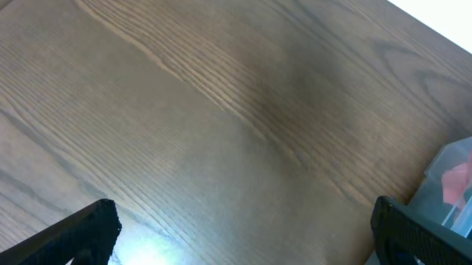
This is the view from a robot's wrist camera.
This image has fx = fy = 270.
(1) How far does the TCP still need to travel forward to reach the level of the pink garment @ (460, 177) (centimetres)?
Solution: 18.9 cm
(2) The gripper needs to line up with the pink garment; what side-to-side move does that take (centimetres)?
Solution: Right by 27.1 cm
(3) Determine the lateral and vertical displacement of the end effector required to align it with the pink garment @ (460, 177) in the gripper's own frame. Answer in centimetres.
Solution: Right by 27.1 cm, down by 13.8 cm
